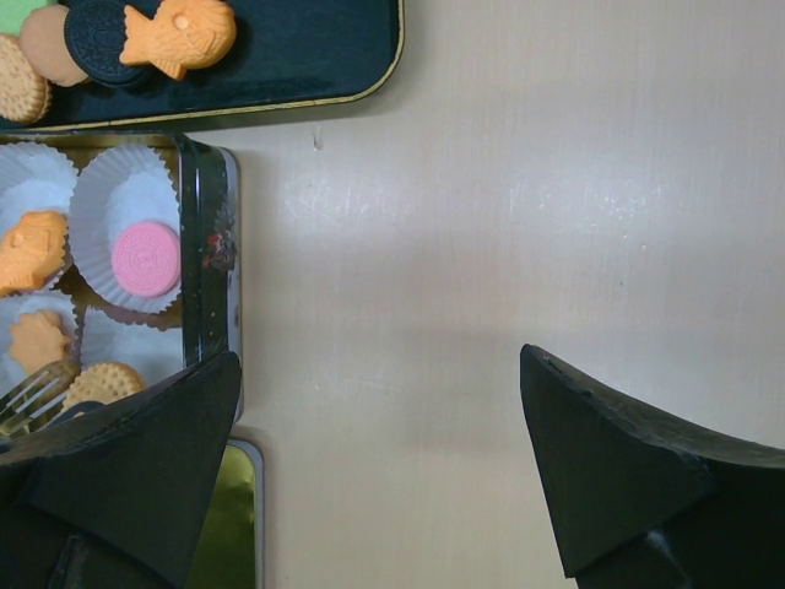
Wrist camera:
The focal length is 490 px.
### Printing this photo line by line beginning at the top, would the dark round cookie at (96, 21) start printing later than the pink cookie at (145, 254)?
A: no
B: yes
A: no

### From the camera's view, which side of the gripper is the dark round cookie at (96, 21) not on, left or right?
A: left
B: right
B: right

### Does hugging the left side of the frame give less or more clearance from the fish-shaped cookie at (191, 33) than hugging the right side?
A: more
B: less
B: less

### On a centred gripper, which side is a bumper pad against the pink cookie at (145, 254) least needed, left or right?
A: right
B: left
A: right

